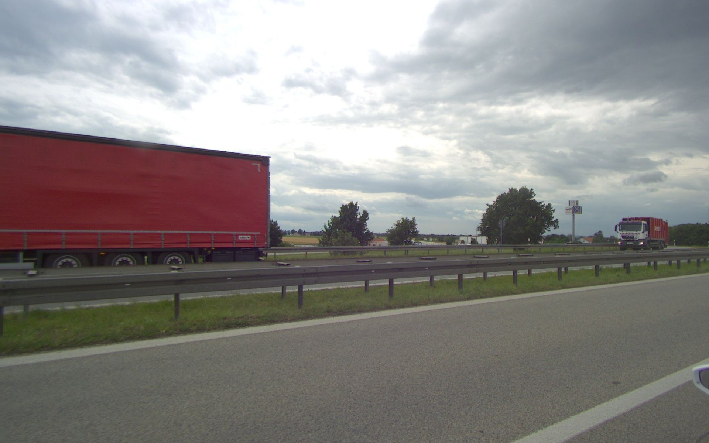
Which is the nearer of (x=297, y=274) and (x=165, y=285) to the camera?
(x=165, y=285)

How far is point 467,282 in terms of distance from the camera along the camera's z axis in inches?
350

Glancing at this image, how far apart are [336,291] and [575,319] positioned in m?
4.34

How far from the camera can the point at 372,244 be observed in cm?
2504

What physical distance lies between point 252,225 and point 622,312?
1034cm

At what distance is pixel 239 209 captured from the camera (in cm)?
1226

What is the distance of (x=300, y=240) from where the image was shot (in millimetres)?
13246

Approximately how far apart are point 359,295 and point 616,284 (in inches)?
270

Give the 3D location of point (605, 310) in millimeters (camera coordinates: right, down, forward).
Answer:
(4299, 1431, 6294)

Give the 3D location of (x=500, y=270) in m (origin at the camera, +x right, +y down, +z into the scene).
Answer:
(4.64, 1.44, 11.73)

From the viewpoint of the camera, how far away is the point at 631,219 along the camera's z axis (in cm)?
3902

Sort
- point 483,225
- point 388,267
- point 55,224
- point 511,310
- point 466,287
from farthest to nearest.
point 483,225 → point 55,224 → point 466,287 → point 388,267 → point 511,310

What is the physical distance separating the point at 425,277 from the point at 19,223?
10.7 meters

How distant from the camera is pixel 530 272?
10.9 m

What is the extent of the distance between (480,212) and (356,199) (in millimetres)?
20578

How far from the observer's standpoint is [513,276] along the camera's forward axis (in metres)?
9.58

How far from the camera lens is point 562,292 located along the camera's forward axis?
7.92 m

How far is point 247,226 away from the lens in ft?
41.4

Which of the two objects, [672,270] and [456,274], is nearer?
[456,274]

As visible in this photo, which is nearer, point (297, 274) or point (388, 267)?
point (297, 274)

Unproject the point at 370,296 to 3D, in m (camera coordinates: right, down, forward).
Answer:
(0.26, 1.31, 6.87)

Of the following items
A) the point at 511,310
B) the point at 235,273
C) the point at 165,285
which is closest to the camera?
the point at 165,285

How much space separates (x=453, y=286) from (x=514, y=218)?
176ft
